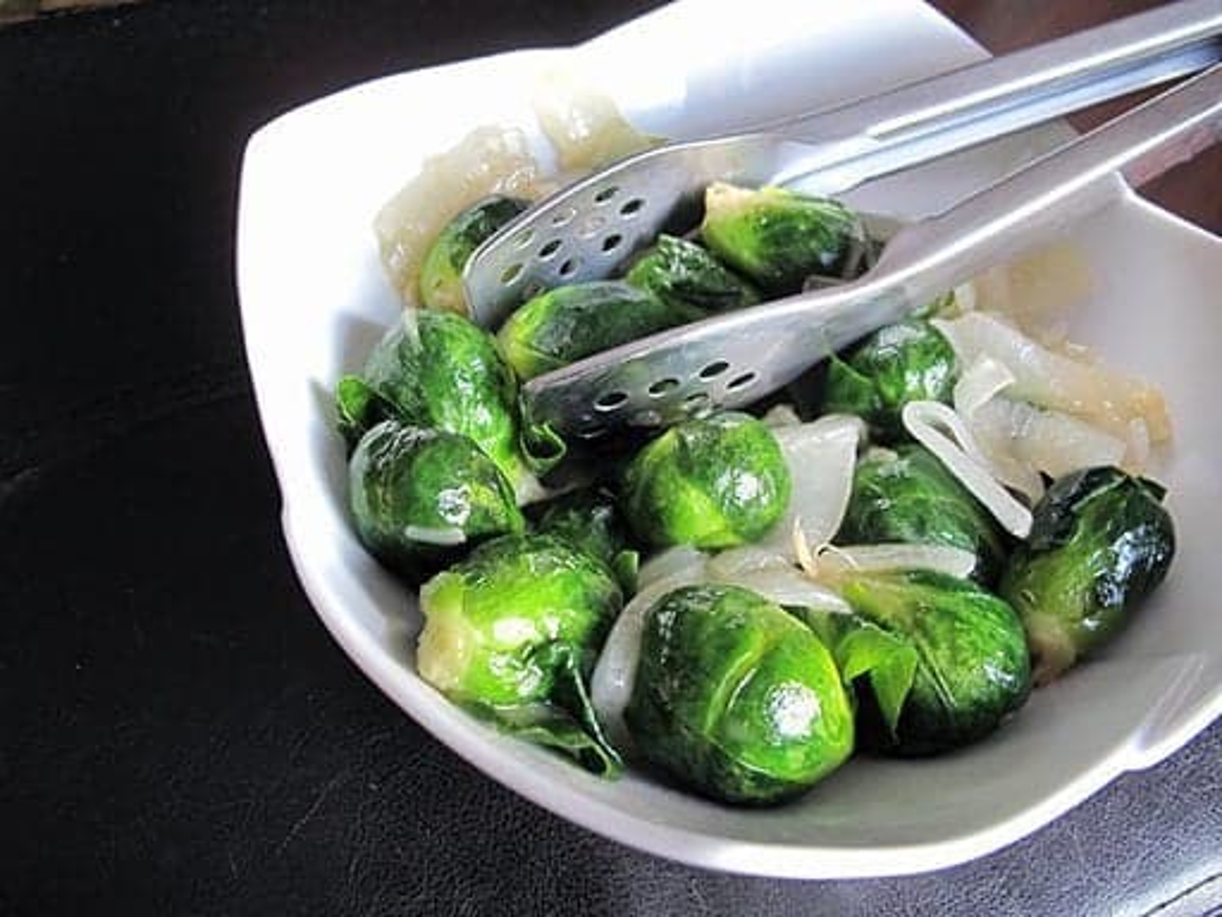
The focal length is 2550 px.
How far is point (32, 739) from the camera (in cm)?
47.5
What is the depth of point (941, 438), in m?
0.46
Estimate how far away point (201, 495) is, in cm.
51.5
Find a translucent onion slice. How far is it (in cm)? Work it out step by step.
Position in the image: (1058, 376)
Endpoints: (934, 321), (1170, 428)
Size in the image = √((1170 - 934)² + (428 - 321)²) = 259 px
Physical size ≈ 4.8 cm
Depth = focal length × physical size / size in the image = 2550 × 4.8 / 259 = 47.3 cm
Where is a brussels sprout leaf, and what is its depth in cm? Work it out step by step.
Position in the image: (559, 717)
Endpoints: (464, 703), (621, 770)
Size in the image = √((621 - 464)² + (770 - 703)²) = 171 px
Physical size ≈ 2.7 cm
Depth = focal length × physical size / size in the image = 2550 × 2.7 / 171 = 40.3 cm
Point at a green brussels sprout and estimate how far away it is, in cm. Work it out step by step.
Position in the image: (523, 641)
Endpoints: (478, 548), (595, 772)
Size in the image = √((595 - 478)² + (772 - 548)²) = 253 px
Physical size ≈ 4.1 cm
Depth = focal length × physical size / size in the image = 2550 × 4.1 / 253 = 41.3 cm
